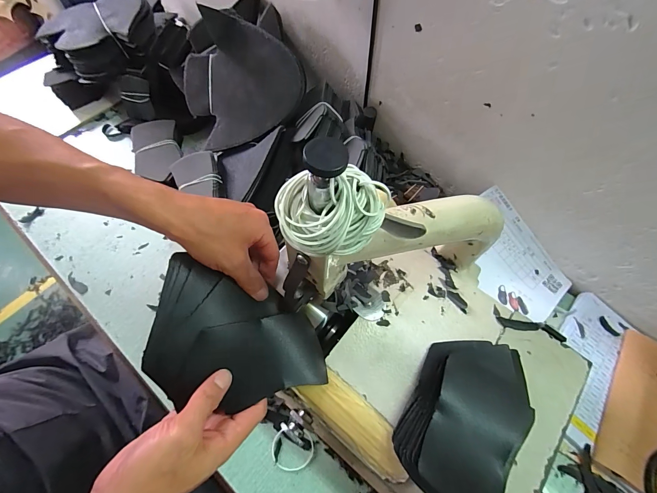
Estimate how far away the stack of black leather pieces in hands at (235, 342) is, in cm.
30.3
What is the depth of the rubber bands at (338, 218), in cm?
19.2
